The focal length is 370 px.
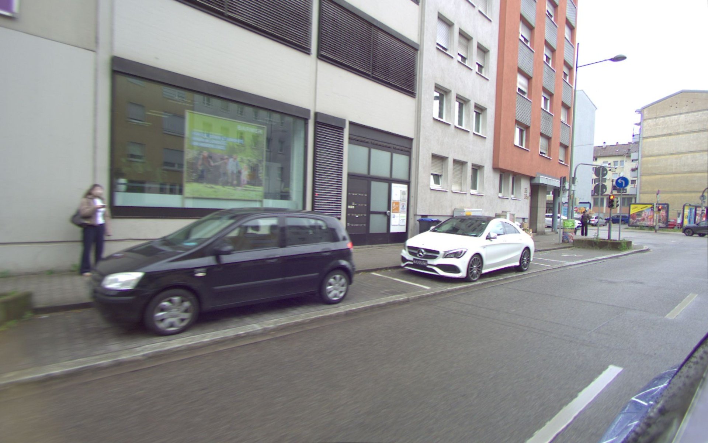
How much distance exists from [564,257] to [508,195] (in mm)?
7179

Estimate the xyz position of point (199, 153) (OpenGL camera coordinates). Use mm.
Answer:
(-3519, 1445, -8596)

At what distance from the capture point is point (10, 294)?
459 centimetres

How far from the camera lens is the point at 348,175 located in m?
11.9

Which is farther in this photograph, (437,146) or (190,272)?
(437,146)

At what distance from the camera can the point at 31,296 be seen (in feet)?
17.0

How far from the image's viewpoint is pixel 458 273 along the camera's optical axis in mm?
7910

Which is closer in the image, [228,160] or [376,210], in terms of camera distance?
[228,160]

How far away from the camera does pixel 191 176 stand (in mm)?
8515

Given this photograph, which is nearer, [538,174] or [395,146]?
[395,146]

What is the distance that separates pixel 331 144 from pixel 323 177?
45.5 inches

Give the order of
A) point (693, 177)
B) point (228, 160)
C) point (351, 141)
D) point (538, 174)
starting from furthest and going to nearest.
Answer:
1. point (693, 177)
2. point (538, 174)
3. point (351, 141)
4. point (228, 160)

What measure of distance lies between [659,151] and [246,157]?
69.5 metres

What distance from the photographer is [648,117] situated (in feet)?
190

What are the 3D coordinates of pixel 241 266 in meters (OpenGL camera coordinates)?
(-1.42, -0.63, -4.85)

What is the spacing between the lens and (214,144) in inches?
348

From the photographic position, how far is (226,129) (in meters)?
9.03

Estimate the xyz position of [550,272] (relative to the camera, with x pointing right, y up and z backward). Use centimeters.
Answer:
(536, -141, -977)

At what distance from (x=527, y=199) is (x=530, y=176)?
1375 millimetres

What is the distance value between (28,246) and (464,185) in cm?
1538

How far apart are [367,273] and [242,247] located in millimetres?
3976

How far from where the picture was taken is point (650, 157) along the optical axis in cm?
5752

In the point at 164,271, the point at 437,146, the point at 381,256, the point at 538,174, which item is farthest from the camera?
the point at 538,174
